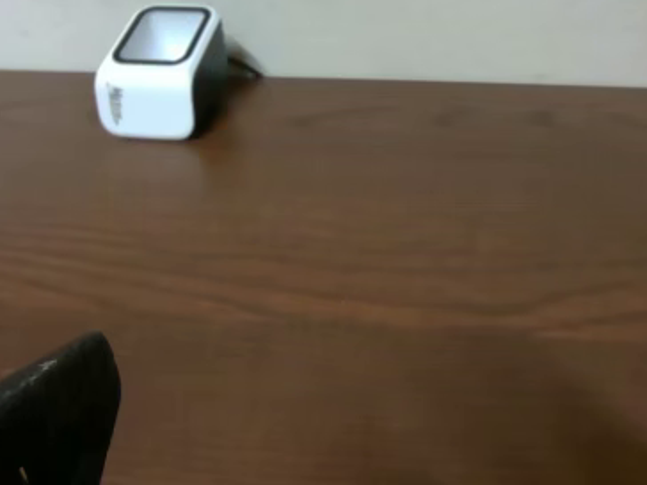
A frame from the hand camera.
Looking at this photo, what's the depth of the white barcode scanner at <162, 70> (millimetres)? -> 484 mm
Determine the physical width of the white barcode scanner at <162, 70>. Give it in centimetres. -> 11.6 cm
